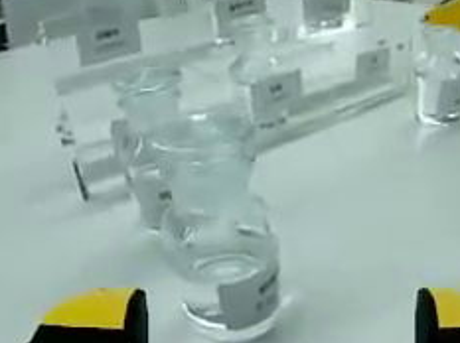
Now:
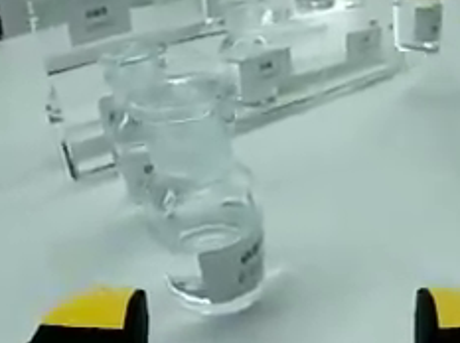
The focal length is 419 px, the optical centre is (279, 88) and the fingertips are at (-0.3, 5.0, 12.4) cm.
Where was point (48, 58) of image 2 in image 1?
[58, 79]
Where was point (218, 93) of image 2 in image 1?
[240, 134]
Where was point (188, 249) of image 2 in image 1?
[205, 278]
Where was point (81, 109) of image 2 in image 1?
[91, 128]
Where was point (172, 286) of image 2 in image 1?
[188, 312]
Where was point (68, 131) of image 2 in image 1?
[79, 151]
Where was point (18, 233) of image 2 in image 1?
[30, 253]
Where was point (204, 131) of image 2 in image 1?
[224, 169]
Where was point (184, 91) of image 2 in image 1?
[204, 129]
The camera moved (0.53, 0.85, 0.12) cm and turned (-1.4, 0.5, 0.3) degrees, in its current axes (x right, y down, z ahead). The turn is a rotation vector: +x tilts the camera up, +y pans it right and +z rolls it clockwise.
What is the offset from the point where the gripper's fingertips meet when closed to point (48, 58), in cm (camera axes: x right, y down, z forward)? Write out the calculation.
Same point in image 1: (58, 79)
Lens distortion: too large to triangulate
Depth ≈ 27.7 cm
Right of the camera ≈ -17.2 cm
Down from the camera ≈ -2.3 cm
From the fingertips = (right, down, depth) - fingertips = (-17.2, -2.3, 27.7) - (-0.3, 5.0, 12.4) = (-16.9, -7.3, 15.3) cm
Between the fingers? no
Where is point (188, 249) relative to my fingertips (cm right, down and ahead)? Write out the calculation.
Same point in image 1: (205, 278)
Lens distortion: too large to triangulate
Depth ≈ 13.9 cm
Right of the camera ≈ -3.2 cm
Down from the camera ≈ 5.7 cm
From the fingertips = (right, down, depth) - fingertips = (-3.2, 5.7, 13.9) - (-0.3, 5.0, 12.4) = (-2.9, 0.7, 1.5) cm
Between the fingers? maybe
